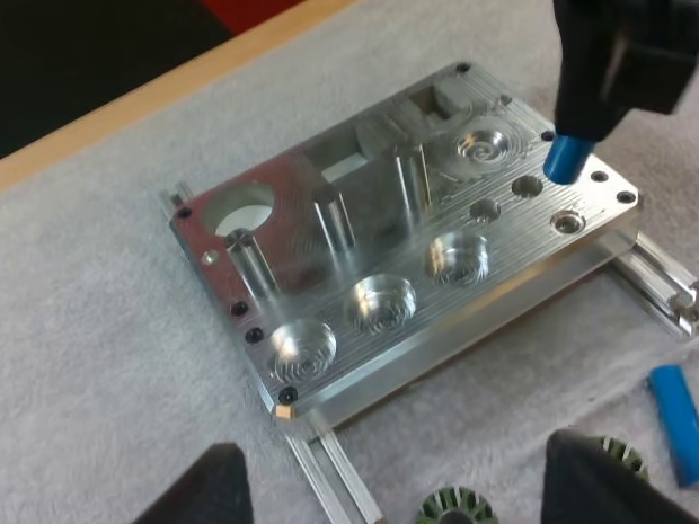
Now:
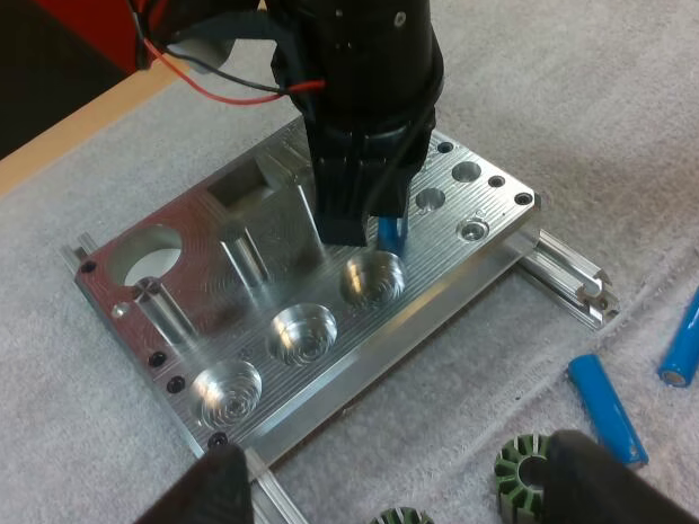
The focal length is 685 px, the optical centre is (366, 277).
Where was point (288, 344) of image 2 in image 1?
[365, 312]
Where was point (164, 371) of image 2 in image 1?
[244, 321]
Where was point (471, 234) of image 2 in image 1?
[566, 227]
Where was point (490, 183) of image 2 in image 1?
[593, 177]
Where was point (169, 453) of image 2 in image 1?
[238, 400]
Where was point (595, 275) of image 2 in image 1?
[691, 285]
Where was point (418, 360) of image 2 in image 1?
[492, 347]
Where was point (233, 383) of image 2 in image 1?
[309, 342]
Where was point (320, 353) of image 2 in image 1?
[396, 325]
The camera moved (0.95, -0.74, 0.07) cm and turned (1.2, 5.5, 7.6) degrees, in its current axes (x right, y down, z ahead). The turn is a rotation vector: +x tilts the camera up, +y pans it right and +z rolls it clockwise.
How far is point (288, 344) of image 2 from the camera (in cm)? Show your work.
Match in image 1: (365, 312)
Lens distortion: small
Without the rotation = (365, 312) rotated by (-1.2, -5.5, -7.6) degrees = (305, 331)
Disparity in x = 305 − 288 = 17 px
Pixels from centre = 305 − 366 = -61 px
Depth = (focal length × move right − pixels from centre × move ahead) ÷ disparity = (685 × 0.95 − (-61) × 0.07) ÷ 17 = (650.75 − (-4.27)) ÷ 17 = 655.02 ÷ 17 = 38.5 cm
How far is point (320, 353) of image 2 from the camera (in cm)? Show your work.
Match in image 1: (396, 325)
Lens distortion: small
Without the rotation = (396, 325) rotated by (-1.2, -5.5, -7.6) degrees = (337, 339)
Disparity in x = 337 − 320 = 17 px
Pixels from centre = 337 − 366 = -29 px
Depth = (focal length × move right − pixels from centre × move ahead) ÷ disparity = (685 × 0.95 − (-29) × 0.07) ÷ 17 = (650.75 − (-2.03)) ÷ 17 = 652.78 ÷ 17 = 38.4 cm
